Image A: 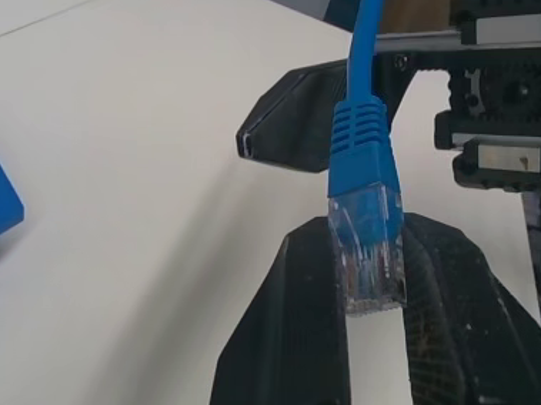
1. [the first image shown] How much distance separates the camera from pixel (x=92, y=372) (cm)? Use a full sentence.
The camera's distance to pixel (x=92, y=372) comes out to 22.4cm.
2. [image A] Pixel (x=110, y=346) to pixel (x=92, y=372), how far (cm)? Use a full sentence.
Pixel (x=110, y=346) and pixel (x=92, y=372) sit about 1.4cm from each other.
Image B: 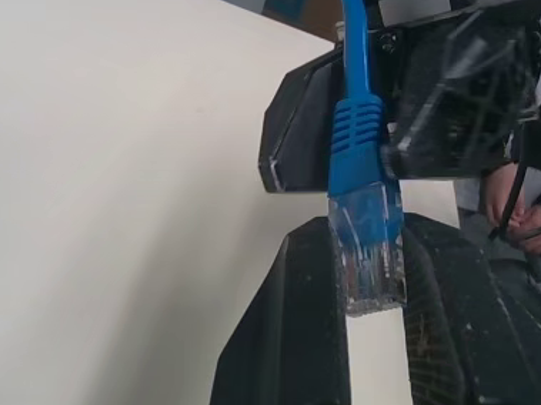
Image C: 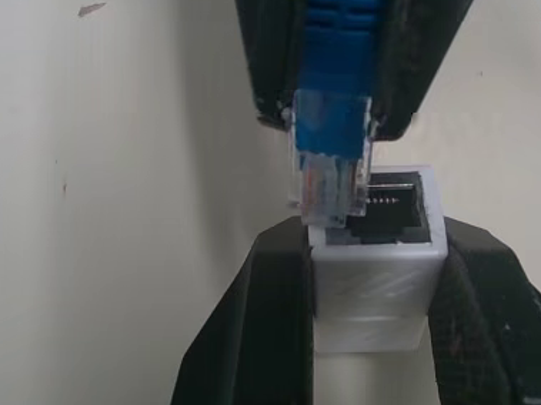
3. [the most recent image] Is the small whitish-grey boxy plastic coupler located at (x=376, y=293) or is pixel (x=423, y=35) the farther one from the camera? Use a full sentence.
Comparing the small whitish-grey boxy plastic coupler located at (x=376, y=293) with pixel (x=423, y=35), the object at greater depth is the small whitish-grey boxy plastic coupler located at (x=376, y=293).
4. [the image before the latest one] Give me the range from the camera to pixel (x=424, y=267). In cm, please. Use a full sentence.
Pixel (x=424, y=267) has a depth from the camera of 7.7cm.
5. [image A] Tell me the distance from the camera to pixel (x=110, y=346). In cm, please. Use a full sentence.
Pixel (x=110, y=346) lies at roughly 23.5cm from the camera.
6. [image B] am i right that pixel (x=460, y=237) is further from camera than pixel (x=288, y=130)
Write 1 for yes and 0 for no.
0
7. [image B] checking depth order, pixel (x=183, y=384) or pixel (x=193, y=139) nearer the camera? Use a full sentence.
Looking at pixel (x=183, y=384) and pixel (x=193, y=139), what sits nearer the lens is pixel (x=183, y=384).
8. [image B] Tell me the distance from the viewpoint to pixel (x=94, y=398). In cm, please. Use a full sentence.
In camera coordinates, pixel (x=94, y=398) has a depth of 21.9cm.
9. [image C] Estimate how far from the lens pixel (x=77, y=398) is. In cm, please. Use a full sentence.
Pixel (x=77, y=398) is at a depth of 11.6cm.
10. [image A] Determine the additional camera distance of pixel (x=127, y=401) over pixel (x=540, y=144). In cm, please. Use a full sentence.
Seen from the camera, pixel (x=127, y=401) lies further off than pixel (x=540, y=144) by about 6.6cm.
